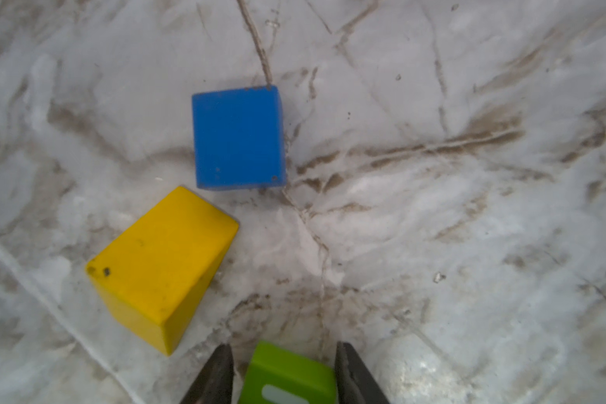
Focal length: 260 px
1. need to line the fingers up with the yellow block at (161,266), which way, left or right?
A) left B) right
A
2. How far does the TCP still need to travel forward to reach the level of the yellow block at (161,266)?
7mm
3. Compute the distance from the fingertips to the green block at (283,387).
10mm
